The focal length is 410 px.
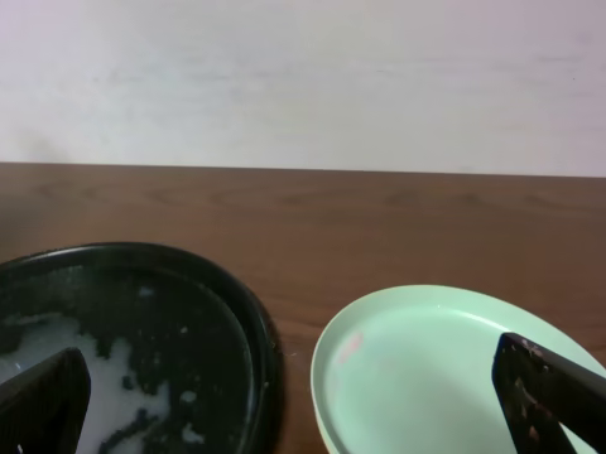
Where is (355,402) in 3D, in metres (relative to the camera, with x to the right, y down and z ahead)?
(0.034, 0.115, 0.270)

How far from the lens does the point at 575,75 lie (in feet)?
1.695

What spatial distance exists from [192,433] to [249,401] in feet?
0.134

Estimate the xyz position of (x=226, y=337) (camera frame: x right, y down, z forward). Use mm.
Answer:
(-62, 89, 326)

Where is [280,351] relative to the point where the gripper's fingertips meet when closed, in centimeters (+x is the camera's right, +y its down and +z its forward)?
(-1.2, 6.2, 22.4)

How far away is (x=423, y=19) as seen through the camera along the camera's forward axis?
1.666 feet

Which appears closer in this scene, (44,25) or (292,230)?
(292,230)

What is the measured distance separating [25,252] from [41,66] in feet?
1.101

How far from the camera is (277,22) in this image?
0.530 meters

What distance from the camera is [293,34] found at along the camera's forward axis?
536 millimetres

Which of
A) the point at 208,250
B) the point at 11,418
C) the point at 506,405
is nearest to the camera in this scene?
the point at 11,418

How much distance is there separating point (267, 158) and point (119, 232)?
0.817 ft

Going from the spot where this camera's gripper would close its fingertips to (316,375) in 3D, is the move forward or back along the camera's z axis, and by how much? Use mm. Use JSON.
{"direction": "forward", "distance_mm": 176}

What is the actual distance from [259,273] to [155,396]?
159 millimetres

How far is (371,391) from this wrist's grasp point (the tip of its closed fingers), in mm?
206

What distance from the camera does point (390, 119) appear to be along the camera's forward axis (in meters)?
0.573

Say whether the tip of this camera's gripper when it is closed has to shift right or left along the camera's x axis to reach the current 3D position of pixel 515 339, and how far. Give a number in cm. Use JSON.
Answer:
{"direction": "right", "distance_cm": 5.2}

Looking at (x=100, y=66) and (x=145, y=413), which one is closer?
(x=145, y=413)

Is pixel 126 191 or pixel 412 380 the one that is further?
pixel 126 191

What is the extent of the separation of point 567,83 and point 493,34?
114 mm

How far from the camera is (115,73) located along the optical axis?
0.597 metres

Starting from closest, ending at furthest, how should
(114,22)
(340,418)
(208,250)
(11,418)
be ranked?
(11,418) < (340,418) < (208,250) < (114,22)

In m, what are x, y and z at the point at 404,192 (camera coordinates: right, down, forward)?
(0.135, -0.046, 0.555)

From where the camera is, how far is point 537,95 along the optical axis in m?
0.534

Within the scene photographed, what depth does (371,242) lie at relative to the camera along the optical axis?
1.483 feet

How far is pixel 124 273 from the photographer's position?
404 millimetres

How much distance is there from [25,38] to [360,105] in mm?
514
